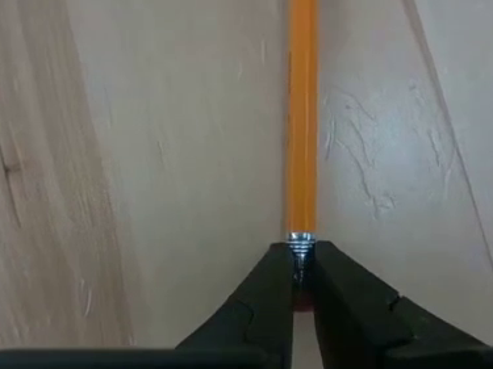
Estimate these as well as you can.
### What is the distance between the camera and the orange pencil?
4.0 in.

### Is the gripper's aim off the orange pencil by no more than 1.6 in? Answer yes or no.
Yes.

